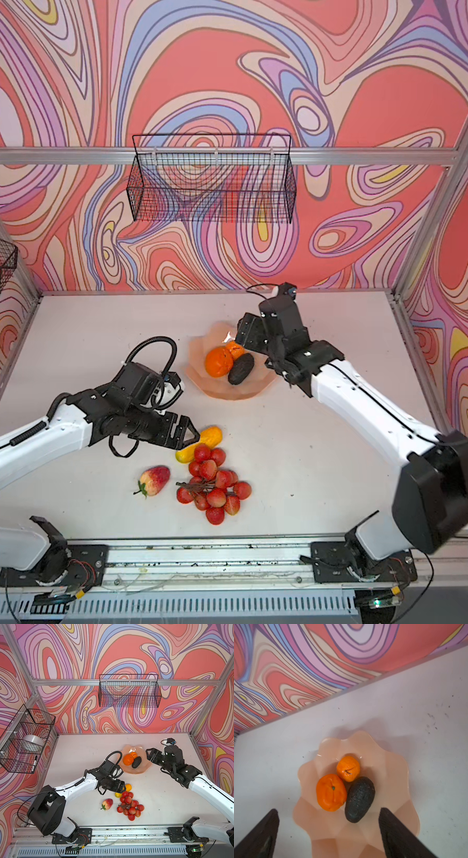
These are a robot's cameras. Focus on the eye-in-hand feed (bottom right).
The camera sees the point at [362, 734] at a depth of 303 mm.
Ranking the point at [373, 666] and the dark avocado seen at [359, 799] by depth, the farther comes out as the point at [373, 666].
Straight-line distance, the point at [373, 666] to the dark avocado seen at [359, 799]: 372 mm.
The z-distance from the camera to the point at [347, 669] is 429 mm.
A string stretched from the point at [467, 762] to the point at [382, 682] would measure 274 mm.
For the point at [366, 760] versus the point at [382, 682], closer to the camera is the point at [366, 760].
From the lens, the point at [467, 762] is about 288 mm away.
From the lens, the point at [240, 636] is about 307 mm away.
